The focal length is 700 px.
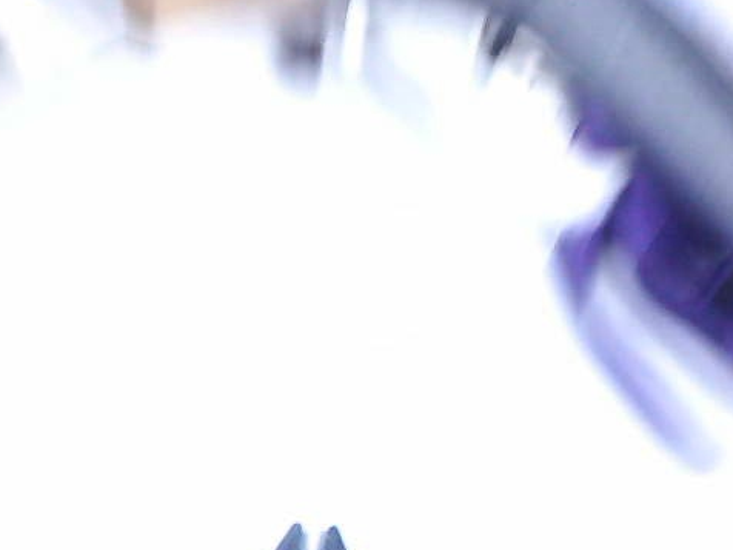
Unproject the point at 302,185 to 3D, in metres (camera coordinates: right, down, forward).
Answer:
(-0.031, -0.043, 0.336)

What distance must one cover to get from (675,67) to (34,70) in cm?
29.5

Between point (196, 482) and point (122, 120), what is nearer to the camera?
point (196, 482)

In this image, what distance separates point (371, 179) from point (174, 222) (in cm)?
10.5

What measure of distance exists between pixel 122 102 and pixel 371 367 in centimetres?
16.4

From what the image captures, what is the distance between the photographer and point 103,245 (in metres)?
0.281

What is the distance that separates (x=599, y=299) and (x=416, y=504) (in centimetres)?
14.9

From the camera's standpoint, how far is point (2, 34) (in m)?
0.262

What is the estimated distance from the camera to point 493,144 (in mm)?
376

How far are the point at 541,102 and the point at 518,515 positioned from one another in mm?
201

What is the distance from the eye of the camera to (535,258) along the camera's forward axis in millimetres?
374

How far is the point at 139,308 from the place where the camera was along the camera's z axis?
273 millimetres

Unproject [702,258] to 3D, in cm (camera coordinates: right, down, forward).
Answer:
(17.6, -0.9, 36.3)

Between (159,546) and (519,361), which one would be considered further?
(519,361)

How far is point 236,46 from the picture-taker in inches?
14.38

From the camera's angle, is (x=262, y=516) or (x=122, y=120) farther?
(x=122, y=120)

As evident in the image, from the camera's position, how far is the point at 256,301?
0.967 ft

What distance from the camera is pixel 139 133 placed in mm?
314

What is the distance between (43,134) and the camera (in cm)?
29.5

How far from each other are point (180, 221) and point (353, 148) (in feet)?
0.344

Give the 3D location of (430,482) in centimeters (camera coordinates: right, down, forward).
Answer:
(2.6, 8.4, 28.5)
